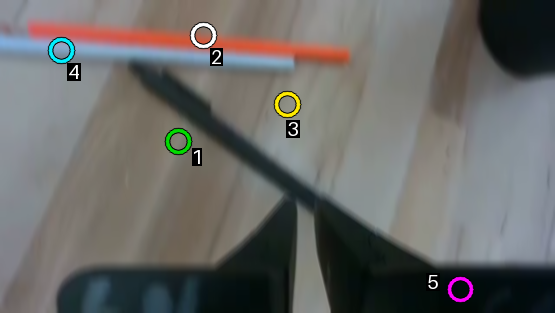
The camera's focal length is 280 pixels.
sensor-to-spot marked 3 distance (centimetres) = 16.1
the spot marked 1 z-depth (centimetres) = 14.4
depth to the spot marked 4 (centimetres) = 13.3
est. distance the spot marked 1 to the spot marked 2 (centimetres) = 5.9
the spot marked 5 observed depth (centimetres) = 3.5
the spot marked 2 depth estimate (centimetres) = 15.1
